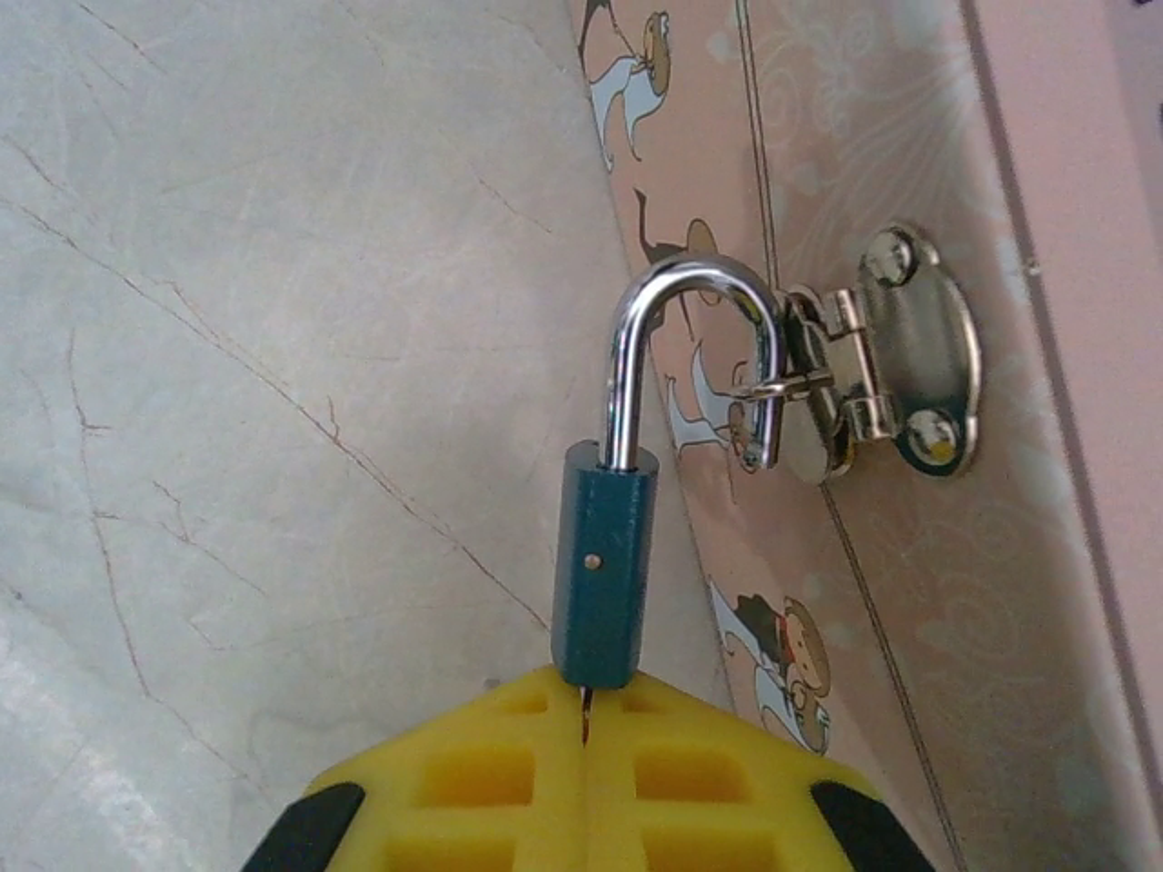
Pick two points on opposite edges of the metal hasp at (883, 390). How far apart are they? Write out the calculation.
True span ~ 1.9 cm
Edges: (823, 295), (938, 476)
Span in pixels = sqrt((938 - 823)**2 + (476 - 295)**2) = 214 px
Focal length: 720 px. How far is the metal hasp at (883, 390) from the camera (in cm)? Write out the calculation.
Depth = focal length * true span / span in pixels = 720 * 1.9 / 214 = 6.4 cm
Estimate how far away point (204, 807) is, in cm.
11.7
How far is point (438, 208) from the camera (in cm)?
13.0
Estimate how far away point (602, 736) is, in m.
0.072
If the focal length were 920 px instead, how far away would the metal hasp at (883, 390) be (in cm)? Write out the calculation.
Depth = focal length * true span / span in pixels = 920 * 1.9 / 214 = 8.2 cm
